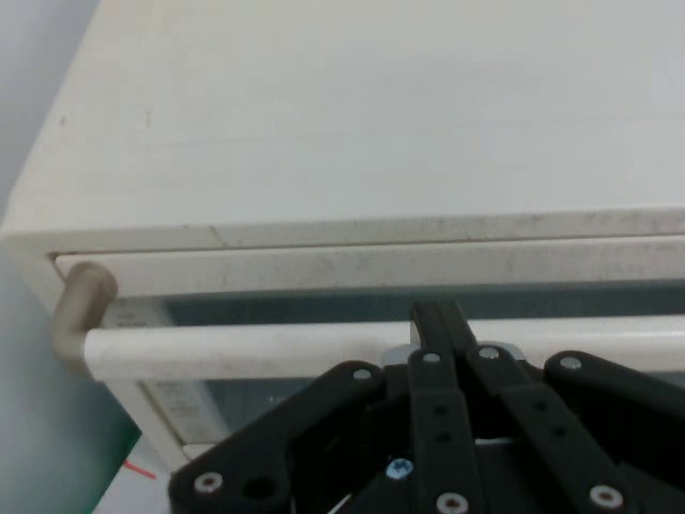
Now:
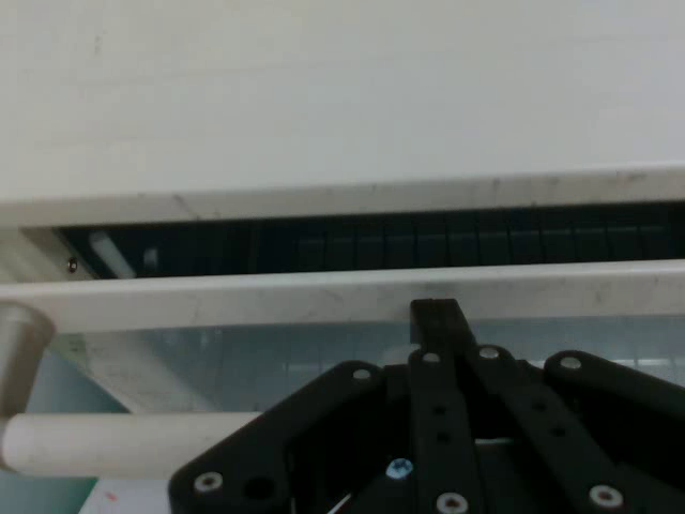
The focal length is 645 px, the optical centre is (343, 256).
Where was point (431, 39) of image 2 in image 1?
[401, 134]
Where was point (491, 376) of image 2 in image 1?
on the gripper
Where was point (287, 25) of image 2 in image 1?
[298, 121]
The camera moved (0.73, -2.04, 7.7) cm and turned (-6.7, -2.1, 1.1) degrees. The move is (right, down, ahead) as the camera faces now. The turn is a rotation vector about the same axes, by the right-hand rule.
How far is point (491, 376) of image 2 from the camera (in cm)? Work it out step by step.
Same point in image 1: it moves with the camera, so can't triangulate
Depth: about 13.7 cm
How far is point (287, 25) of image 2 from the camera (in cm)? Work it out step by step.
Same point in image 1: (298, 121)
Lens distortion: small
With the camera's turn undone = (298, 121) rotated by (6.7, 2.1, -1.1) degrees = (317, 41)
Parallax in x = 317 - 287 = 30 px
Pixels from centre = 317 - 343 = -26 px
Depth = (focal length * move right - pixels from centre * move ahead) / parallax = (645 * 0.73 - (-26) * 7.7) / 30 = (470.85 - (-200.2)) / 30 = 671.05 / 30 = 22.4 cm
